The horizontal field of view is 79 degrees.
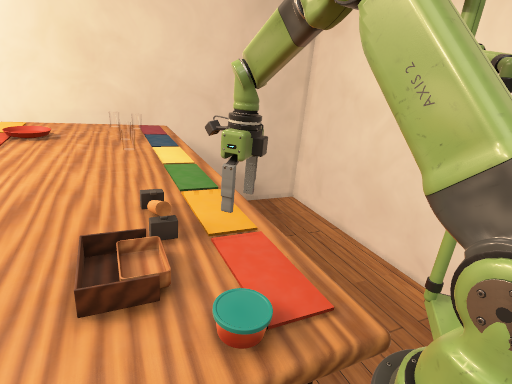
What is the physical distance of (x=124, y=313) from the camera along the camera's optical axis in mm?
563

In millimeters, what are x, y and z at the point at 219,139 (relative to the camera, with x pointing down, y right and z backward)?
(-490, -341, -2889)

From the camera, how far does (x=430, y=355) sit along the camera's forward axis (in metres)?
0.261

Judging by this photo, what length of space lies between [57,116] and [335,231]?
7.893 ft

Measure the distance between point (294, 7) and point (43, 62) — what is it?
240.8 cm

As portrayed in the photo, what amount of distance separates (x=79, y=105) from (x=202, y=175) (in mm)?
1585

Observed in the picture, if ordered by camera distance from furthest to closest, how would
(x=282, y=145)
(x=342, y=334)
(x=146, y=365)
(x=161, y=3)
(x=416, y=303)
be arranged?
(x=282, y=145), (x=161, y=3), (x=416, y=303), (x=342, y=334), (x=146, y=365)

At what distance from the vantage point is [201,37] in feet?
8.252

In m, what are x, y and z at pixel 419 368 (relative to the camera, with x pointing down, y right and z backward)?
(0.157, 0.146, -0.276)

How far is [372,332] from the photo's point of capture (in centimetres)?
57.7

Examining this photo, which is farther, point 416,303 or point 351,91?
point 351,91

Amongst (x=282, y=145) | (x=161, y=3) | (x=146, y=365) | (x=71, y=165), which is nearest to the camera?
(x=146, y=365)

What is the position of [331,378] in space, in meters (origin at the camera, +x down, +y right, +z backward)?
(0.827, 0.335, -1.372)

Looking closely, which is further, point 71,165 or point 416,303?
point 416,303

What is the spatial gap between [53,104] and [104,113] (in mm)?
334

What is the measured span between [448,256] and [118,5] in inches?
102.01

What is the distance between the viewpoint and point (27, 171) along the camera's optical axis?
3.942 feet

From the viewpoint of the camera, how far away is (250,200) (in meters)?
3.266

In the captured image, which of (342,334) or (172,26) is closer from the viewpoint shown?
(342,334)

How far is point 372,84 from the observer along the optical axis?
236.6cm

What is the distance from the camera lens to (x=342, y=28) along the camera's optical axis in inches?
102.85

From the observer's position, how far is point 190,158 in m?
1.570
